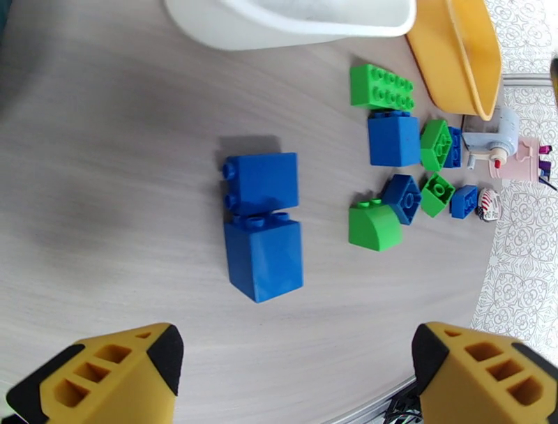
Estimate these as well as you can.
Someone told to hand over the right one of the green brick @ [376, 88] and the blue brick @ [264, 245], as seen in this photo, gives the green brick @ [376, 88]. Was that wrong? No.
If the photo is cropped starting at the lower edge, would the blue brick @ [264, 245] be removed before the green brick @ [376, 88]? Yes.
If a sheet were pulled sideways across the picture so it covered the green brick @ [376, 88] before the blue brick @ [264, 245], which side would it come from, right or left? Right.
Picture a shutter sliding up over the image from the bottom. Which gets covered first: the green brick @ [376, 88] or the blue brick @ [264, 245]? The blue brick.
